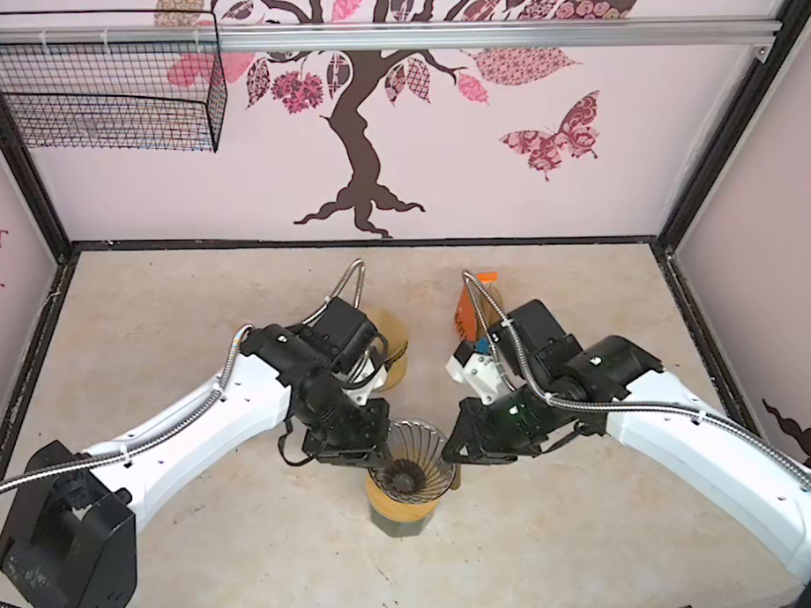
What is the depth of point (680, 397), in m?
0.534
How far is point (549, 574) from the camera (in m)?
0.843
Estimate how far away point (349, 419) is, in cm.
70.2
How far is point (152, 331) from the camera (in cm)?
110.1
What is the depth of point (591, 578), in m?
0.845
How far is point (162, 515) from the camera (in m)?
0.894
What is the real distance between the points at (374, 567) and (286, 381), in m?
0.415
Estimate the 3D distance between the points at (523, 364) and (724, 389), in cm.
63.4
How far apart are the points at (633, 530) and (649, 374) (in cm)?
44.1
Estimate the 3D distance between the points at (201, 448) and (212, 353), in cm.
9.3
